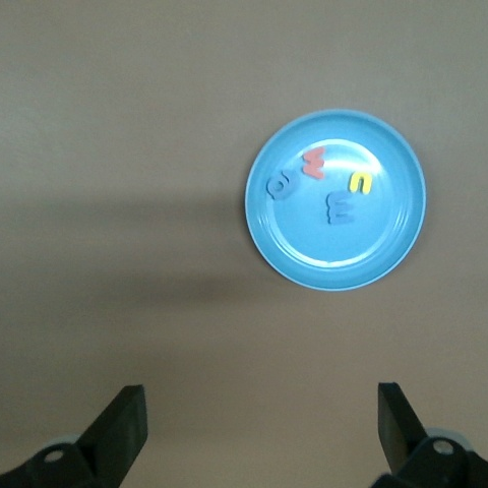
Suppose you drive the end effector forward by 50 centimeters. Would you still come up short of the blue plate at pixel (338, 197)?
no
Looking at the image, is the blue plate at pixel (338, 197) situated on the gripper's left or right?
right
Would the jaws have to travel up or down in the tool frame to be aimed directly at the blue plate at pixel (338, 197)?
up
